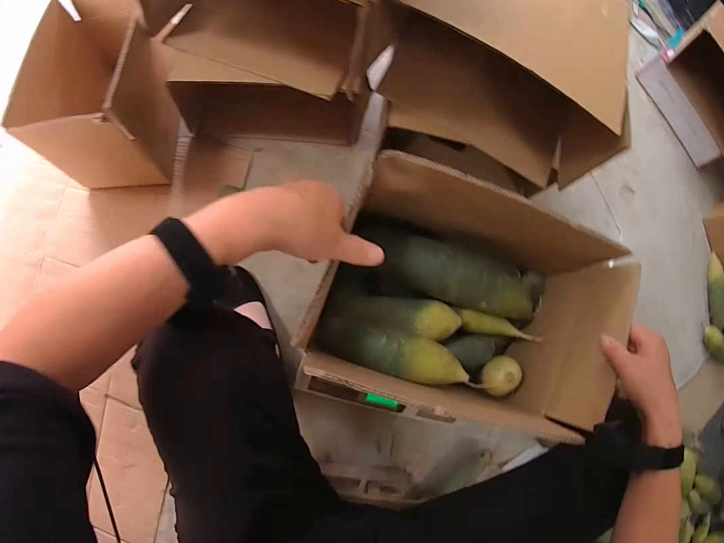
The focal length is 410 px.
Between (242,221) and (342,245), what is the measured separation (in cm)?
9.4

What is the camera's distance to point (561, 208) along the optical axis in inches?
32.18

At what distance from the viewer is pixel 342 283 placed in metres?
0.574

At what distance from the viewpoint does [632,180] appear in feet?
2.967

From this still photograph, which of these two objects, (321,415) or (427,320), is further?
(321,415)

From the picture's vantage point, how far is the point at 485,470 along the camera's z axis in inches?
29.65

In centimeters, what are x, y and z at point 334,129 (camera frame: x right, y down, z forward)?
(-5.2, -28.9, 80.8)

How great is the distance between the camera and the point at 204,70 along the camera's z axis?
1.834 ft

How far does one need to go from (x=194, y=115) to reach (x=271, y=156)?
7.89 inches

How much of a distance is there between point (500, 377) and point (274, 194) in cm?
38.2

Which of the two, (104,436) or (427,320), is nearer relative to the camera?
(427,320)

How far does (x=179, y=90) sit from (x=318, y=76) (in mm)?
409

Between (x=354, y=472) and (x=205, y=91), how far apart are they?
0.836m

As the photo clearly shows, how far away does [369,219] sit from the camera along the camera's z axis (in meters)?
0.574

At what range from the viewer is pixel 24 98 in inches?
17.91

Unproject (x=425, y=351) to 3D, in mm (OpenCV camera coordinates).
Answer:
(75, 92, 474)

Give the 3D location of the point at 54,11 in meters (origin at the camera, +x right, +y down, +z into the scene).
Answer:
(-0.543, -0.480, 0.485)

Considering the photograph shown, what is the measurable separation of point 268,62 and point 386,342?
17.84 inches

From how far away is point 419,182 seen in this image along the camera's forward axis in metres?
0.420

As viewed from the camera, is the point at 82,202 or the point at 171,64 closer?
the point at 171,64

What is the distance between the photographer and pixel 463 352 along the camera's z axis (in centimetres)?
54.3
